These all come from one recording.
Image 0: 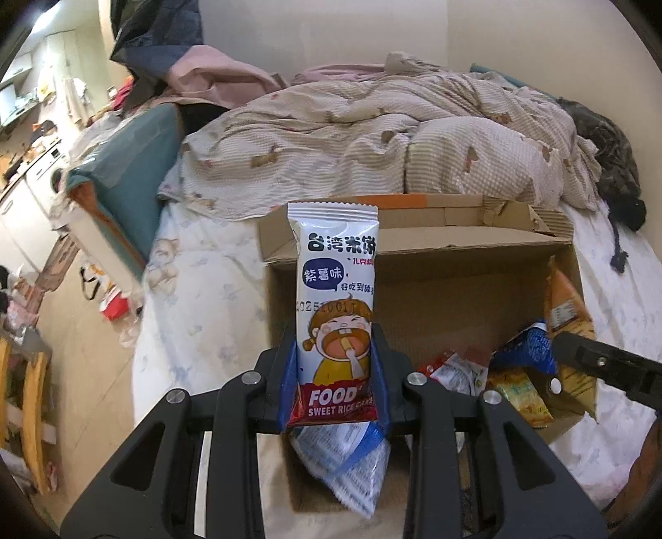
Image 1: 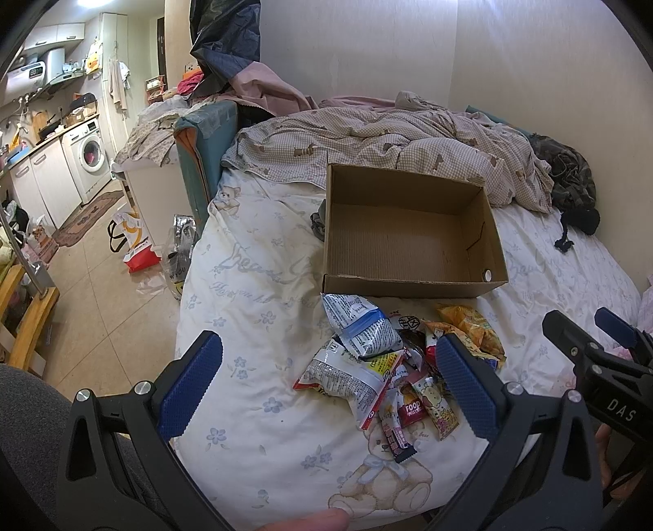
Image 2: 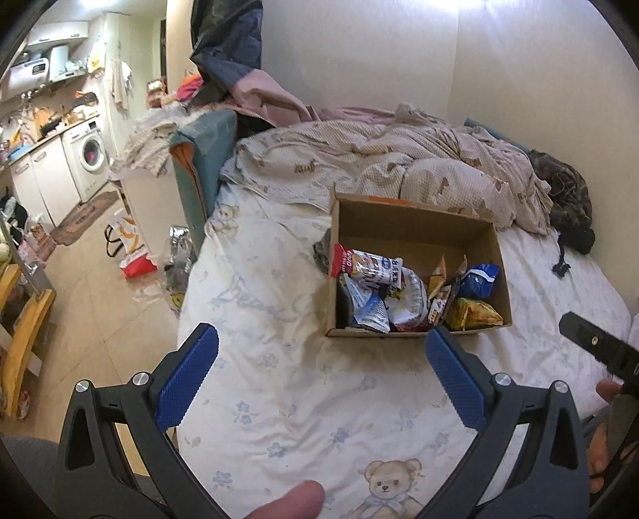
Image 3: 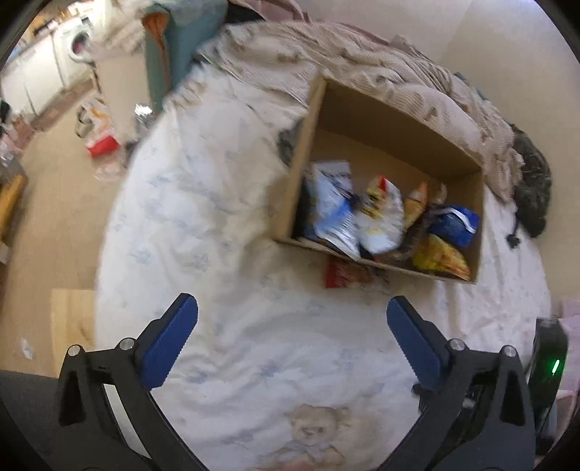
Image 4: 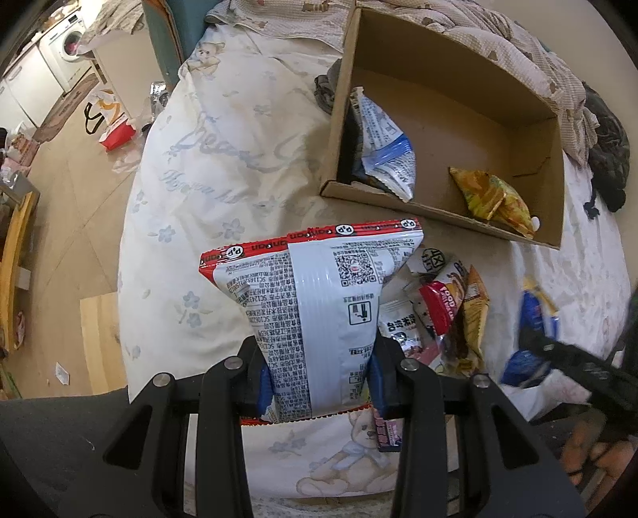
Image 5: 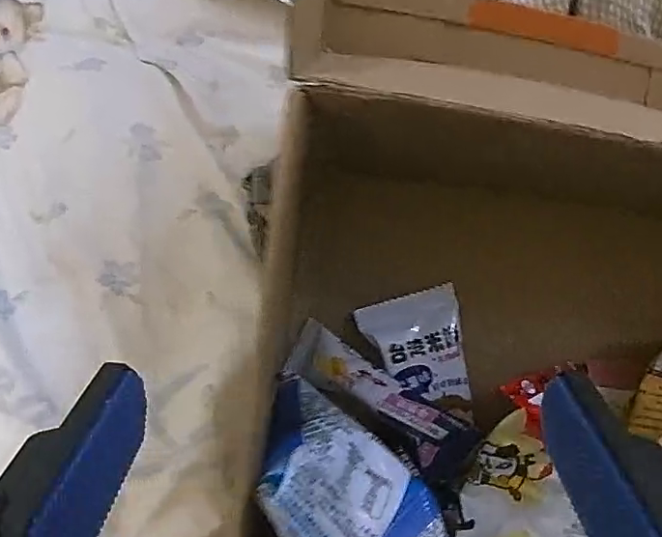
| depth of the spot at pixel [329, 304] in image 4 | 0.081 m |
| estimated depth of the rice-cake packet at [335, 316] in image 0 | 0.102 m |
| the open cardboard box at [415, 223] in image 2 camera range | 0.382 m |
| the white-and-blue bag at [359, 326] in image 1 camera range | 0.278 m |
